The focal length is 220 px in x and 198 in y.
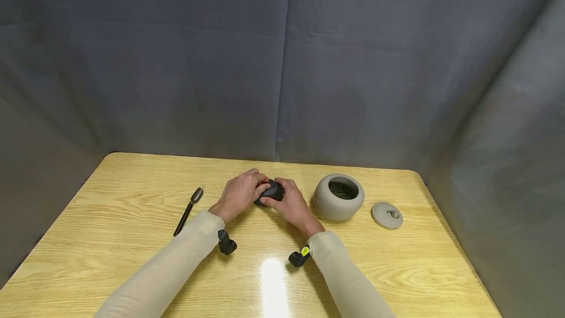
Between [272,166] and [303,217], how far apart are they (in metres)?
0.262

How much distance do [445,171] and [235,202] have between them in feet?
1.851

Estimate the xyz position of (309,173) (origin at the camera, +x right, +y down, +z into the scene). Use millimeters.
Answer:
(86, 48, 682)

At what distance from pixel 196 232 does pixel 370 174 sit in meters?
0.548

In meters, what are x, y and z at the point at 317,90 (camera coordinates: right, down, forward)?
(0.086, -0.179, 0.525)

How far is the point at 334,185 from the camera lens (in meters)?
0.600

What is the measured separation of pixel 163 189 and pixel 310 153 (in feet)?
1.412

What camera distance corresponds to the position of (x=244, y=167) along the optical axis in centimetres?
70.9

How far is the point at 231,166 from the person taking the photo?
70.3 cm

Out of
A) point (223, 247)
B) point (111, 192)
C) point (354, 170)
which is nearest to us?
point (223, 247)

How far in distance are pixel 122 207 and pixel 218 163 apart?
0.894 feet

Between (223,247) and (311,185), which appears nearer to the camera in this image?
(223,247)

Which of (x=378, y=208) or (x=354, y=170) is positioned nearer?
(x=378, y=208)

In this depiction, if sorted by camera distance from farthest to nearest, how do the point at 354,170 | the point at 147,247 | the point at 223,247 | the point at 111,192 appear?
the point at 354,170 → the point at 111,192 → the point at 147,247 → the point at 223,247

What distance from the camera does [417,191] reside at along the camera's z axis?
2.255ft

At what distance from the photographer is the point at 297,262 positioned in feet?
1.496

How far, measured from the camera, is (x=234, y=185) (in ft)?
1.614

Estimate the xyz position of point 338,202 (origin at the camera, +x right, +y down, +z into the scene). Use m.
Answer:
(0.133, 0.111, 0.515)

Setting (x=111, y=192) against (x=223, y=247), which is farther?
(x=111, y=192)

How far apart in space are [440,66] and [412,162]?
1.065 ft

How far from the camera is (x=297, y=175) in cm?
67.1

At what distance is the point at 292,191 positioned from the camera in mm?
526

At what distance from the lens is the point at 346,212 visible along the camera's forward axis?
0.535 meters
